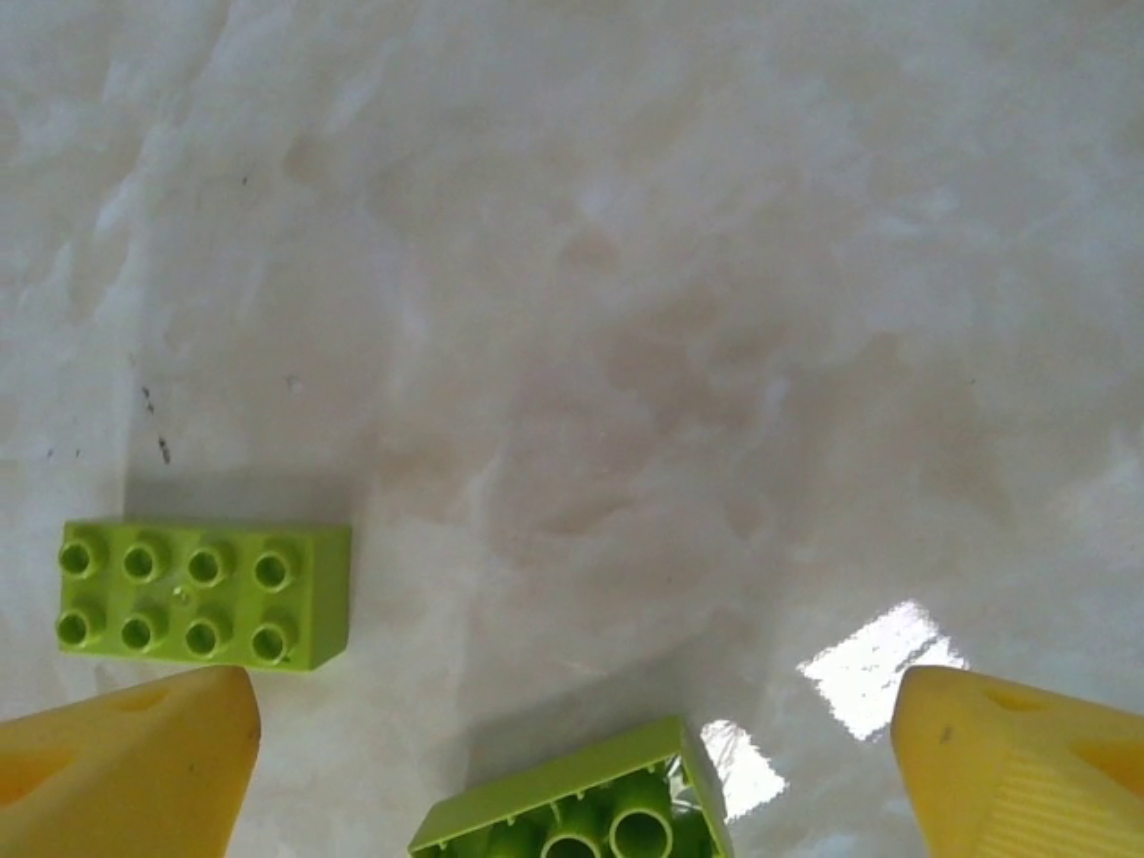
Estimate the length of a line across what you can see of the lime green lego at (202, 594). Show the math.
Physical span ≈ 6.6 cm
Endpoints: (62, 591), (348, 599)
Apparent span = √((348 - 62)² + (599 - 591)²) = 286 px
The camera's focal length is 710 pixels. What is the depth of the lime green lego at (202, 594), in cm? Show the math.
Depth = focal length · physical span / apparent span = 710 · 6.6 / 286 = 16.4 cm
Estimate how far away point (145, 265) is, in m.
0.184
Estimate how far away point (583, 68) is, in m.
0.172
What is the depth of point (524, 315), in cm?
17.2
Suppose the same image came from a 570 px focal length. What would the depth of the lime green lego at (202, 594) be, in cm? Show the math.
Depth = focal length · physical span / apparent span = 570 · 6.6 / 286 = 13.2 cm
